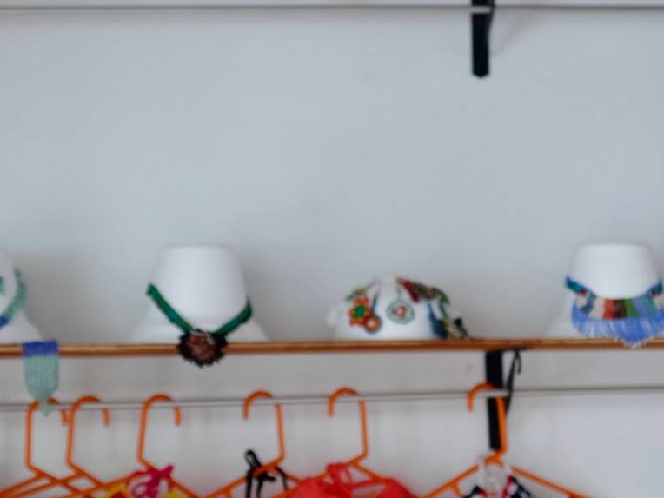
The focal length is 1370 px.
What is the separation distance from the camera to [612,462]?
2645 mm

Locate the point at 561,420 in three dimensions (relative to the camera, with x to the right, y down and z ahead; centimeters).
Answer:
(43, 32, 264)

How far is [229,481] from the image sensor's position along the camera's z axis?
8.35 ft

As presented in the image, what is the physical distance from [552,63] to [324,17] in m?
0.46

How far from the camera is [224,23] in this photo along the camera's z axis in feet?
8.63

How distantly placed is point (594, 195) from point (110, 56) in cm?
98

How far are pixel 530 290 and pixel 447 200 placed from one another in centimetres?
24

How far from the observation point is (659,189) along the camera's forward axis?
2.73m

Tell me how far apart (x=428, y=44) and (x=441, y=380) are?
65 cm

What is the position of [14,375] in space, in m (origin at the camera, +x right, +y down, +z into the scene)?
(-0.59, 0.23, 2.51)

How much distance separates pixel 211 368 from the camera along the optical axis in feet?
8.43

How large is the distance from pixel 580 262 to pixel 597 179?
0.91ft

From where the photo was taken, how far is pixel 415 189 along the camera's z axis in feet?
8.74

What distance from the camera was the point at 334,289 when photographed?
2.62 metres

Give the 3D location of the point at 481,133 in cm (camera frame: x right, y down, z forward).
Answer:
(29, -22, 269)

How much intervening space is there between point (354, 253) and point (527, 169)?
1.24 feet

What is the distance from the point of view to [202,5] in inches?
103

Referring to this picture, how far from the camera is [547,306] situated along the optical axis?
267 cm
